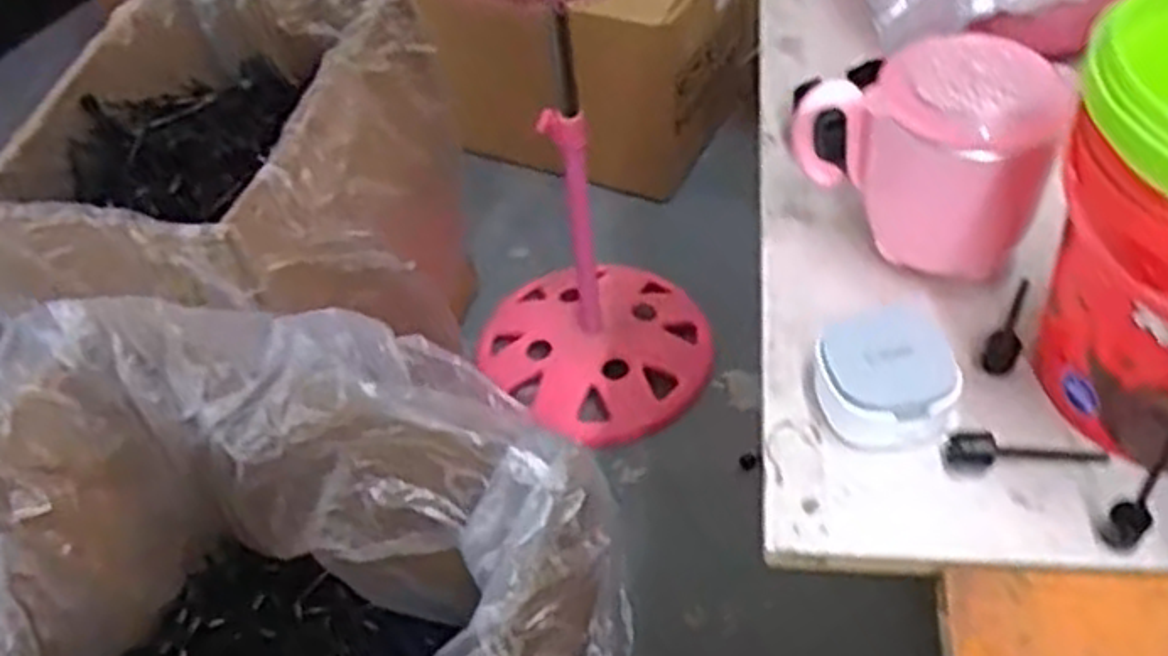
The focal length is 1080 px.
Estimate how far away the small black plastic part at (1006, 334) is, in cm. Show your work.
Edges: (1029, 281), (988, 376)
Physical size ≈ 4.5 cm
Size in the image = sqrt((1029 - 988)^2 + (376 - 281)^2) = 103 px
Distance from the camera = focal length * physical size / size in the image = 1080 * 4.5 / 103 = 47.2 cm
